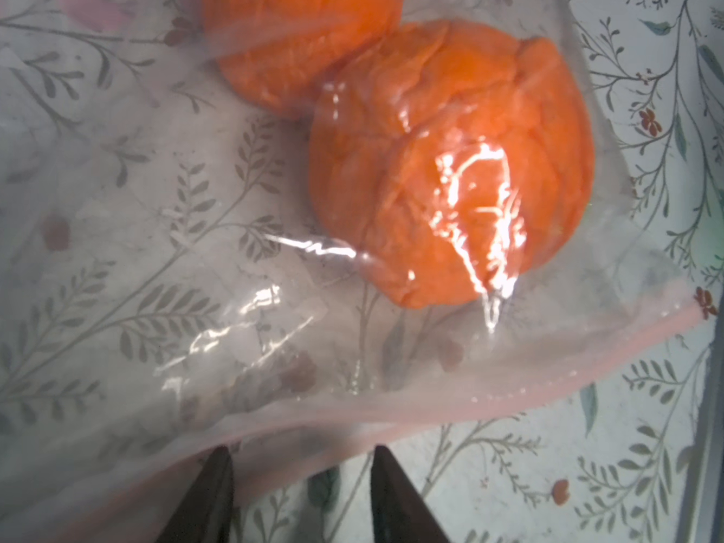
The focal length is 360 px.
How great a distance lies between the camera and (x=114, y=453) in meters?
0.09

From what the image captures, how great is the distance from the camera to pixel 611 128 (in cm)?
21.1

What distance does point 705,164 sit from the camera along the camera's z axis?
0.24 meters

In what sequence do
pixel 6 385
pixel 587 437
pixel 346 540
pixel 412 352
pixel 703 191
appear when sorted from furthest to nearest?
pixel 703 191 > pixel 587 437 > pixel 412 352 > pixel 346 540 > pixel 6 385

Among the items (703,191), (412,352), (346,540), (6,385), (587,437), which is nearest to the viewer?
(6,385)

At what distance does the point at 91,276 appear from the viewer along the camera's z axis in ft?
0.30

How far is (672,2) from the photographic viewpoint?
0.27 meters

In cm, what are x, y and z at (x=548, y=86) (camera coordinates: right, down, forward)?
(4.9, -4.7, 10.7)

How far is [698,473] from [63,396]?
233mm

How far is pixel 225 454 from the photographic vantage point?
87 mm

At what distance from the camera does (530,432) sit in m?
0.14

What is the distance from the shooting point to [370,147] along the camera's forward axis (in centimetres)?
9.7

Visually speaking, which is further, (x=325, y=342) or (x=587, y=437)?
(x=587, y=437)

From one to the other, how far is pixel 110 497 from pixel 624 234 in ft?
0.73

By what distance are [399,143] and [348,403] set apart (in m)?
0.07

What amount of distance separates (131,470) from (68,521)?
1.6 centimetres

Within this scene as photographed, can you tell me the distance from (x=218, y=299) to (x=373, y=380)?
0.182ft

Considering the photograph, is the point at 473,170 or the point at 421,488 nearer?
the point at 473,170

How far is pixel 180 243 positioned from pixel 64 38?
75 millimetres

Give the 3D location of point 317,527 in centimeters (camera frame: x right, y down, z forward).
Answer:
(-1.3, 6.8, 10.5)

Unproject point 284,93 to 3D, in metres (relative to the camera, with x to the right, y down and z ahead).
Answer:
(-0.026, -0.055, 0.115)

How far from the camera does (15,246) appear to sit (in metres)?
0.09

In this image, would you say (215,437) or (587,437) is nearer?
(215,437)
